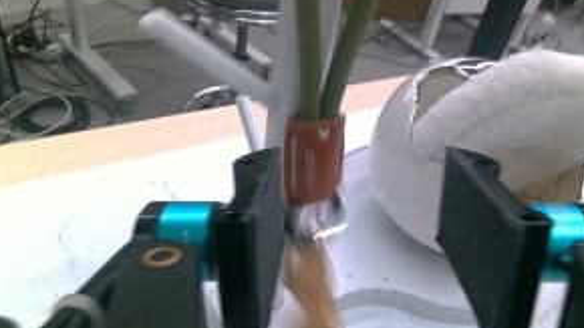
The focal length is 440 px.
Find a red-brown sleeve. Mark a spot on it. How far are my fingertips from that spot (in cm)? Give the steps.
Where the fingertips would meet: pixel (364, 205), depth ≈ 11.2 cm
Red-brown sleeve: pixel (315, 155), depth ≈ 13.9 cm
Forward = object depth - fingertip depth = 13.9 - 11.2 = 2.7 cm
Right of the fingertips ≈ -1.3 cm
Down from the fingertips ≈ -1.4 cm
Straight-line distance = sqrt(forward^2 + right^2 + down^2) = sqrt(2.7^2 + (-1.3)^2 + (-1.4)^2) = 3.3 cm
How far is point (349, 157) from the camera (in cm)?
35.4
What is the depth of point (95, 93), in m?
1.42
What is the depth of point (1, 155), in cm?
31.3
